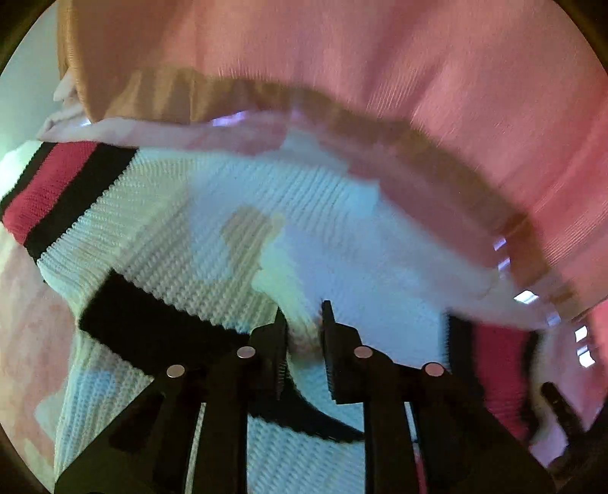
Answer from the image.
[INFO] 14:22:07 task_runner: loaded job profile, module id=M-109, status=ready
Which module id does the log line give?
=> The log line gives the module id as M-109.
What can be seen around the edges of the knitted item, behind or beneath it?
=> There is pink fabric with a tan border, along with some shiny, clear plastic-like material.
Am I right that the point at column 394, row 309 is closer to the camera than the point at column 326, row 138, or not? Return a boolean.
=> true
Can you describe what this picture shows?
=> A black two-jawed gripper is reaching toward a white ribbed knit item with black and pinkish-red stripes, with pink fabric and shiny clear material around it.
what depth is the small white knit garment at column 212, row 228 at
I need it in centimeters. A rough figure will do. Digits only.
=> 14
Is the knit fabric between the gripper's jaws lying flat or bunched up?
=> Bunched up
